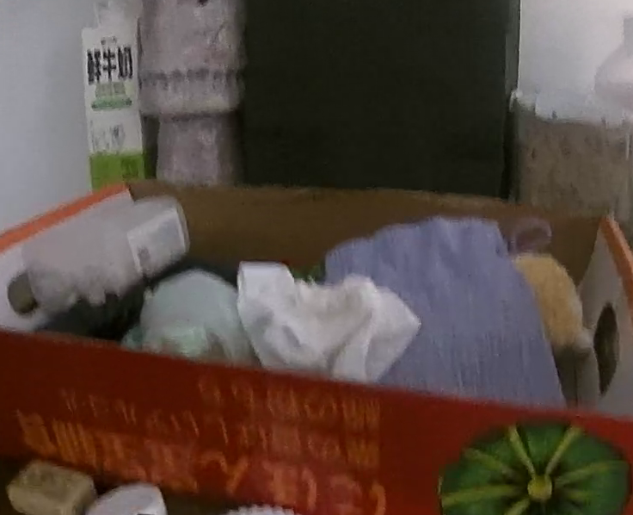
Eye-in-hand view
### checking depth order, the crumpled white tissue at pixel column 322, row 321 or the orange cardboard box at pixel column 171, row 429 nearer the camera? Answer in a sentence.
Looking at the crumpled white tissue at pixel column 322, row 321 and the orange cardboard box at pixel column 171, row 429, the camera sits closer to the orange cardboard box.

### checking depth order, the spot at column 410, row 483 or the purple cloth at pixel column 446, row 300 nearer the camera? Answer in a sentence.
Looking at the spot at column 410, row 483 and the purple cloth at pixel column 446, row 300, the camera sits closer to the spot at column 410, row 483.

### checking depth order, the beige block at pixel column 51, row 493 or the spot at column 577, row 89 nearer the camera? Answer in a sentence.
Looking at the beige block at pixel column 51, row 493 and the spot at column 577, row 89, the camera sits closer to the beige block at pixel column 51, row 493.

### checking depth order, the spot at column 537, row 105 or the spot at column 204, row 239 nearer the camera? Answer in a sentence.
Looking at the spot at column 537, row 105 and the spot at column 204, row 239, the camera sits closer to the spot at column 204, row 239.

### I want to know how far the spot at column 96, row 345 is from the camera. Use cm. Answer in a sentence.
From the lens, the spot at column 96, row 345 is about 20.8 cm away.

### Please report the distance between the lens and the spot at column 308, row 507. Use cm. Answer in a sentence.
Looking through the camera, the spot at column 308, row 507 is about 20.6 cm away.

